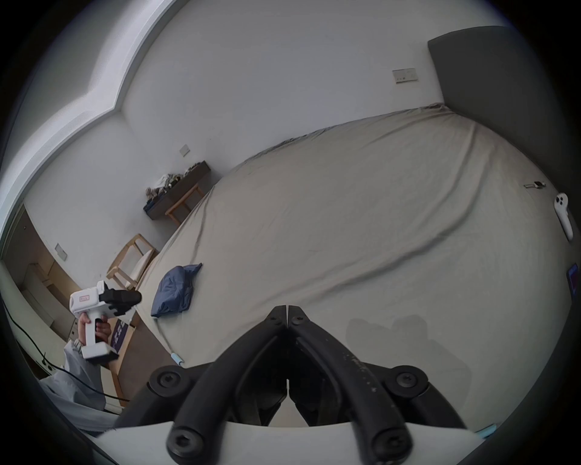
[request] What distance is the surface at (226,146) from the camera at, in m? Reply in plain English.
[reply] From where the picture was taken, the surface at (226,146) is about 1.481 metres away.
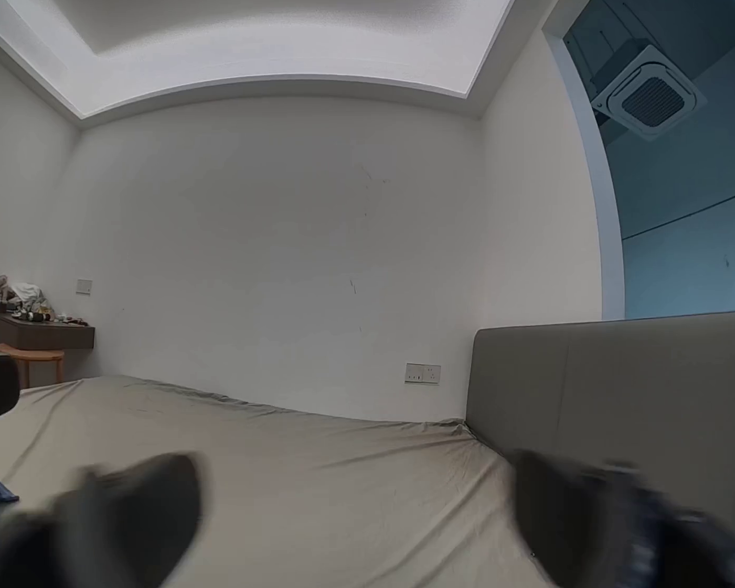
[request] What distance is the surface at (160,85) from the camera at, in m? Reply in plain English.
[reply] From where the picture was taken, the surface at (160,85) is about 1.511 metres away.
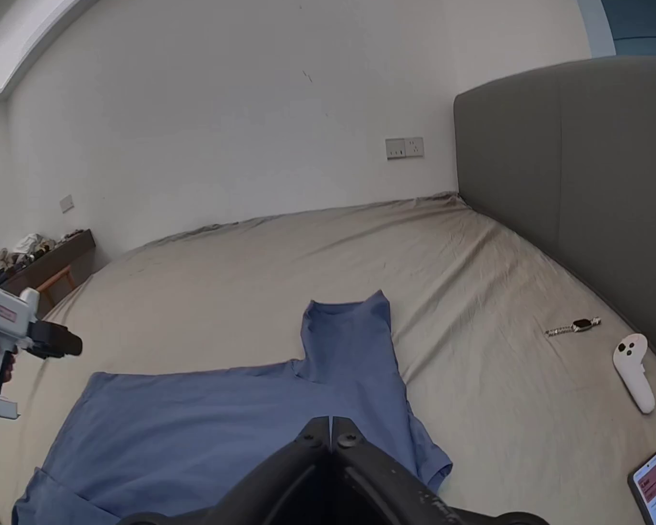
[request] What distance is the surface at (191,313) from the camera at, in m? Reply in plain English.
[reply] From where the picture was taken, the surface at (191,313) is about 0.594 metres away.
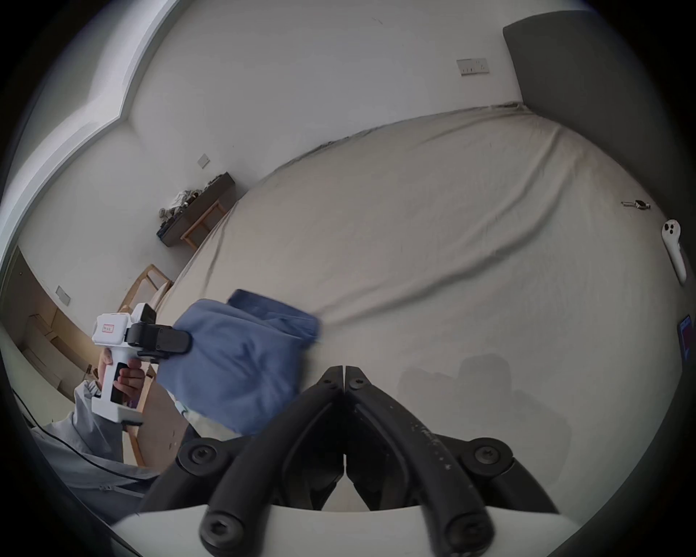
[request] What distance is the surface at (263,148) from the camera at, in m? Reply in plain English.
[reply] From where the picture was taken, the surface at (263,148) is about 1.295 metres away.
